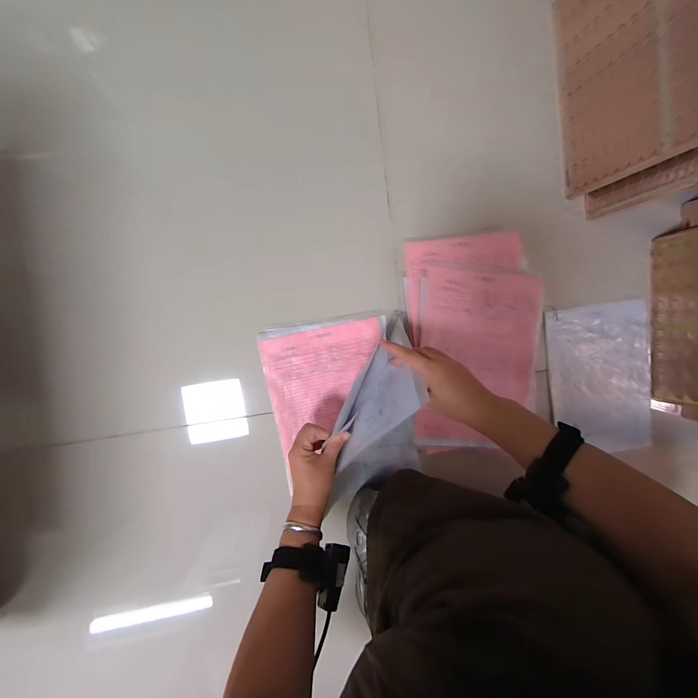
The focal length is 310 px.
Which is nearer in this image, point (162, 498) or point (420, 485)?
point (420, 485)

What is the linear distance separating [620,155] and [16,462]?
1.085 meters

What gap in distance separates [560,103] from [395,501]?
2.379 ft

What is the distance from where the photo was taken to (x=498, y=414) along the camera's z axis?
13.92 inches

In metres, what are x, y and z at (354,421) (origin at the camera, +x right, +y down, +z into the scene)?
(0.008, 0.107, 0.461)

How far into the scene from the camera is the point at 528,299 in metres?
0.535

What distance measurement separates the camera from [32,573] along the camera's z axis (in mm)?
528

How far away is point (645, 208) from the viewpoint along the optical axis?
0.599 m

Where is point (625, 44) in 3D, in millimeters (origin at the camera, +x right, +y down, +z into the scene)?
(401, -443, 453)

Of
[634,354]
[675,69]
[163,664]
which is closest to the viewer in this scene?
[675,69]

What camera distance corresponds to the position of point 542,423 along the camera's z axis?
33.6 cm

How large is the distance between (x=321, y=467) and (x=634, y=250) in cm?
72.8

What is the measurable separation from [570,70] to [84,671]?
4.610 feet

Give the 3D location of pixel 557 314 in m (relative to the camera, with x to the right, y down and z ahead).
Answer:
(0.379, -0.063, 0.567)

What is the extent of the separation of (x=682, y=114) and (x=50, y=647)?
4.280 ft

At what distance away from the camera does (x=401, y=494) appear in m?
0.455

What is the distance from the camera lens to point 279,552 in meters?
0.375

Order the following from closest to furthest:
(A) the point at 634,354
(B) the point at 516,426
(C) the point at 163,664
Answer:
1. (B) the point at 516,426
2. (A) the point at 634,354
3. (C) the point at 163,664

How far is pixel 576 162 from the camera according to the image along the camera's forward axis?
535mm

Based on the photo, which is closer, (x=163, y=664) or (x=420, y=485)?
(x=420, y=485)

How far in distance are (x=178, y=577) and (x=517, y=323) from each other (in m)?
0.934

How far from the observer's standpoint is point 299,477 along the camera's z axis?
41.0cm
